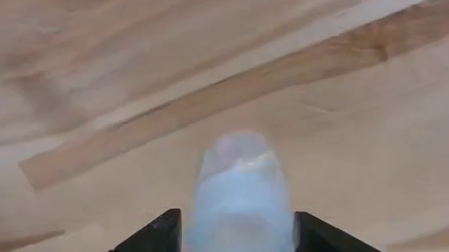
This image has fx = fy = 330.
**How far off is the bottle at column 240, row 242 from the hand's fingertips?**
0.012 m

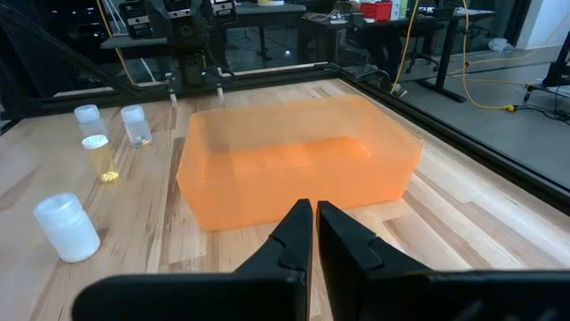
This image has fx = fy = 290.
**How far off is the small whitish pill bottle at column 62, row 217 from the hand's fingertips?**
0.256 m

